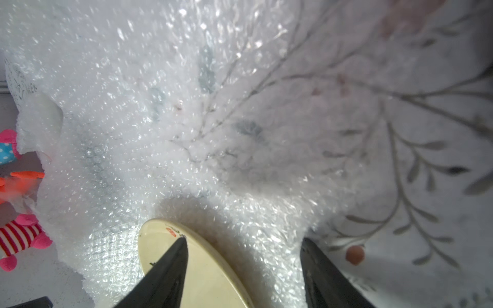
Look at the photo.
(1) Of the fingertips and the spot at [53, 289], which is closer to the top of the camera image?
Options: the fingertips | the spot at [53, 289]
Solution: the fingertips
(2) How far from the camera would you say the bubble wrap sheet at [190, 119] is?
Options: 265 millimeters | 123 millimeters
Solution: 123 millimeters
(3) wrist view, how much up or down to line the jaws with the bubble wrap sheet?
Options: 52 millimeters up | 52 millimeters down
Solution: 52 millimeters up
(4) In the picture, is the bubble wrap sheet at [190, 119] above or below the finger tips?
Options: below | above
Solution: above
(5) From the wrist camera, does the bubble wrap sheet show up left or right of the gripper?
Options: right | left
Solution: left
